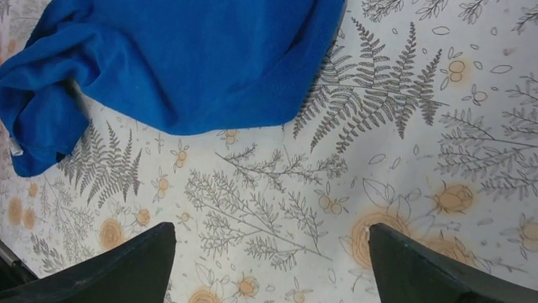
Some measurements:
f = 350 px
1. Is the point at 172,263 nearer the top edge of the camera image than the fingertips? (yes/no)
No.
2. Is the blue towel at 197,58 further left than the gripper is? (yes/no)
Yes
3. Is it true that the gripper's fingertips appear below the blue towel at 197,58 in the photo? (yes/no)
Yes.
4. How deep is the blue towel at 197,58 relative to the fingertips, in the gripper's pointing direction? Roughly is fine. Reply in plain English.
For the fingertips to be even with the blue towel at 197,58, the arm must advance 21 cm.
